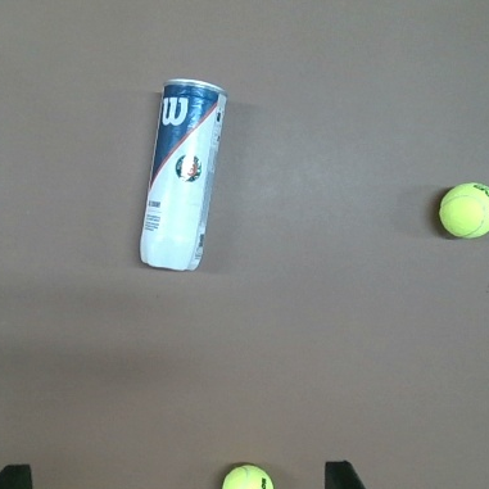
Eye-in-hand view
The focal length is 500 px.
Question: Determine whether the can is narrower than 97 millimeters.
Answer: Yes.

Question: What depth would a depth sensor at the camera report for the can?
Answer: 542 millimeters.

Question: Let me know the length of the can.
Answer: 209 millimeters.

